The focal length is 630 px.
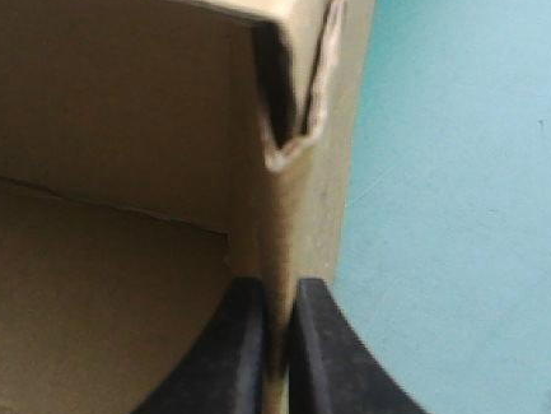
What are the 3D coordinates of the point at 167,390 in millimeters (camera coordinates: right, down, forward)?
(-14, 23, 82)

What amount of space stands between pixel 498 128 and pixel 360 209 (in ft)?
0.308

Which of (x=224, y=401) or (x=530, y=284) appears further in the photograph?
(x=530, y=284)

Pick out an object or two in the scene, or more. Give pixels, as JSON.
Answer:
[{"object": "box", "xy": [57, 73]}]

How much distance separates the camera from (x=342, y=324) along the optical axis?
0.331 feet

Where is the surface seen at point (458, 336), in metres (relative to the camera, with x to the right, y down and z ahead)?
(0.076, 0.054, 0.269)

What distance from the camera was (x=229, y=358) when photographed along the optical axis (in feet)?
0.295

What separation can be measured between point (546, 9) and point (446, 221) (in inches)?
7.06

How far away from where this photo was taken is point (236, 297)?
0.109 meters

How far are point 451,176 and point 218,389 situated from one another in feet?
0.833

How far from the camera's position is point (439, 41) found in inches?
14.52

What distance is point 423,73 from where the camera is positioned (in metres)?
0.354

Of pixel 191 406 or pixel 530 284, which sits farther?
pixel 530 284

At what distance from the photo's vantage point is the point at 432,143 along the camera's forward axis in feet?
1.068

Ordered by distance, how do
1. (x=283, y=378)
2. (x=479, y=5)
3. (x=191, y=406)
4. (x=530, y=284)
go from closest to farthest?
(x=191, y=406)
(x=283, y=378)
(x=530, y=284)
(x=479, y=5)

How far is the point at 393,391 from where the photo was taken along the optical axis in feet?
0.274

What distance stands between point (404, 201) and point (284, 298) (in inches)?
8.16

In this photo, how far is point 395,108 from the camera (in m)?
0.338
